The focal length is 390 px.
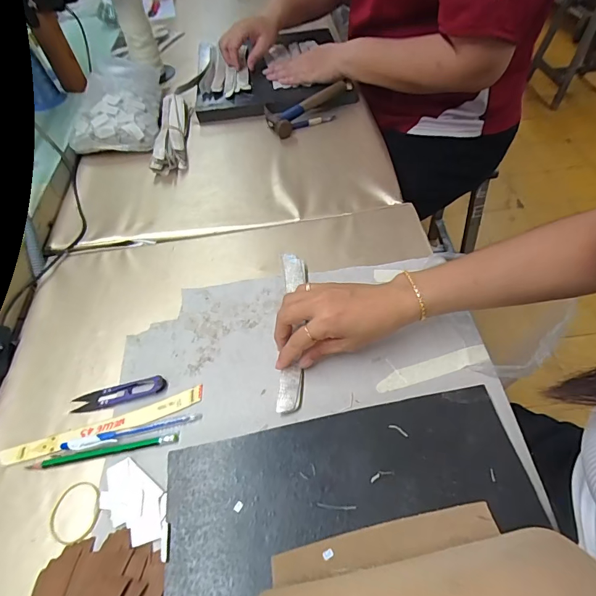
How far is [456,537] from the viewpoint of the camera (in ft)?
0.96

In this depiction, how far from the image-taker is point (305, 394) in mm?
401

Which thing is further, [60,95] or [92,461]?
[60,95]

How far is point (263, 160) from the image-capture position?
0.64 metres

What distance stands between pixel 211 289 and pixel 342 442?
0.823 feet

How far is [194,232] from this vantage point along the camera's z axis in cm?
57.0

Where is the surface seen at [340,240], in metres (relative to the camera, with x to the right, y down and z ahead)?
(0.057, -0.077, 0.525)

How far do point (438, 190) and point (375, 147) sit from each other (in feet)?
0.66

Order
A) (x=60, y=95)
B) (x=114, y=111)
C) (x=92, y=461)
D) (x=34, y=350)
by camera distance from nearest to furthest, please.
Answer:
(x=92, y=461), (x=34, y=350), (x=114, y=111), (x=60, y=95)

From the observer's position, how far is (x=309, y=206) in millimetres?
573

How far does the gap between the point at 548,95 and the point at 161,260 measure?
2.20 m

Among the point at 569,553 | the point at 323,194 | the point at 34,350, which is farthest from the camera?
the point at 323,194

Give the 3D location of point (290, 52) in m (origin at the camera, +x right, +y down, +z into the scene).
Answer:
(-0.015, -0.533, 0.841)

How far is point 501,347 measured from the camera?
53.5 cm

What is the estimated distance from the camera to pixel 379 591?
202 millimetres

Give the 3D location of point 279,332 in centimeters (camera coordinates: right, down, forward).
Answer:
(-1.9, 3.5, 40.1)

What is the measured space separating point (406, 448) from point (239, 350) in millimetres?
203

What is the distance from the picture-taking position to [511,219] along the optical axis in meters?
1.50

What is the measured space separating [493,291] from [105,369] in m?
0.42

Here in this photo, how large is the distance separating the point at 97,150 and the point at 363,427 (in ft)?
2.07

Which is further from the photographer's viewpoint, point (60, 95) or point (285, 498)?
point (60, 95)

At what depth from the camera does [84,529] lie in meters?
0.34

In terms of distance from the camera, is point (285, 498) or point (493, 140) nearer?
point (285, 498)
